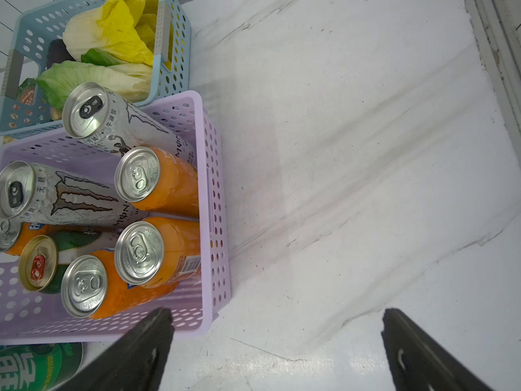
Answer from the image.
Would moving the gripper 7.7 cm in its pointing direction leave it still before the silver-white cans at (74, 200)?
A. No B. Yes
B
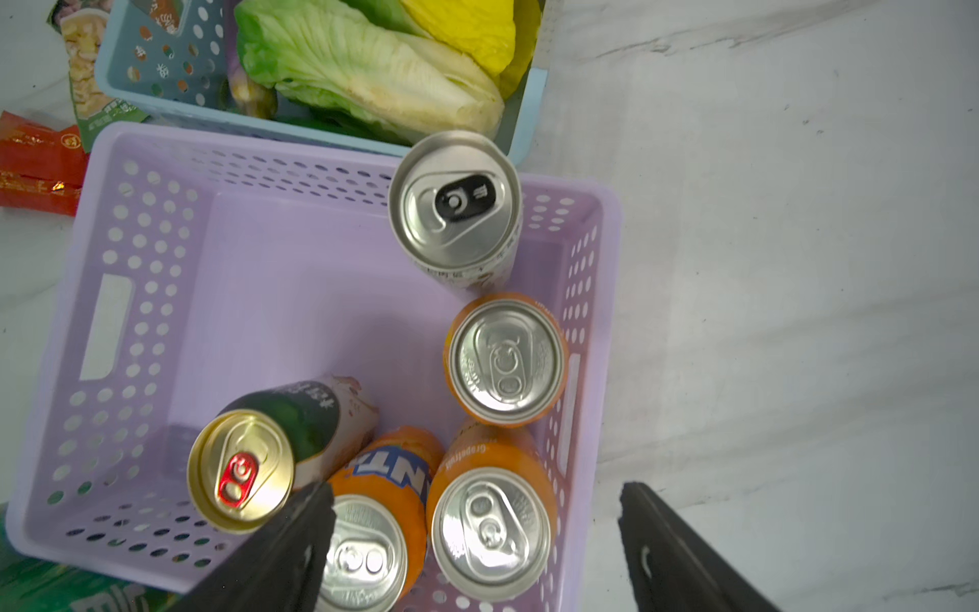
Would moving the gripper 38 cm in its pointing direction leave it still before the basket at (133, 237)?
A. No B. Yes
A
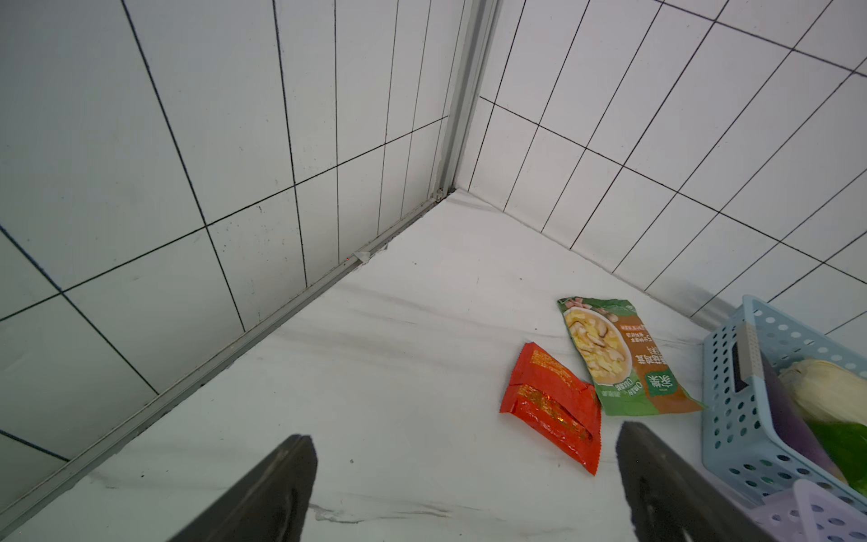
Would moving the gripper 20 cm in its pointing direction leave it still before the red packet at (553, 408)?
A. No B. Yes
A
